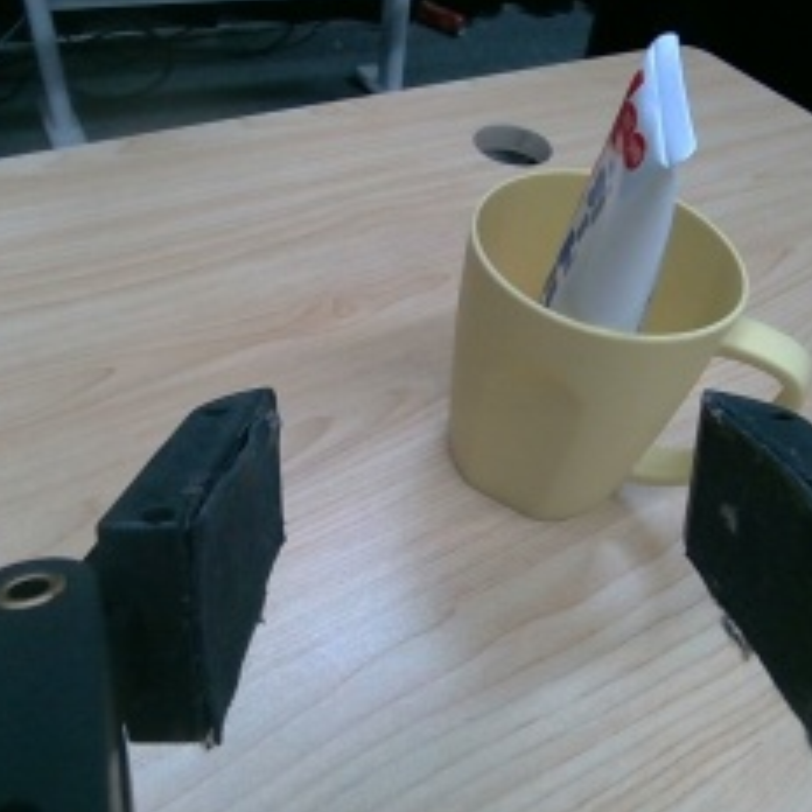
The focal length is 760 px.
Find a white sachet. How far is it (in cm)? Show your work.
Pixel: (607, 271)
Endpoints: (587, 320), (682, 83)
Apparent size = sqrt((682 - 587)^2 + (320 - 83)^2) = 255 px
Real size: about 6.4 cm
Distance = focal length * real size / apparent size = 760 * 6.4 / 255 = 19.1 cm
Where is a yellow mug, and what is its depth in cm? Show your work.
Pixel: (568, 390)
Endpoints: (455, 336), (811, 362)
Apparent size = sqrt((811 - 455)^2 + (362 - 336)^2) = 357 px
Real size: about 10.9 cm
Distance = focal length * real size / apparent size = 760 * 10.9 / 357 = 23.2 cm
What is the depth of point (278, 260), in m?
0.371
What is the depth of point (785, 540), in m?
0.079
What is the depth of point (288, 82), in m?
1.864
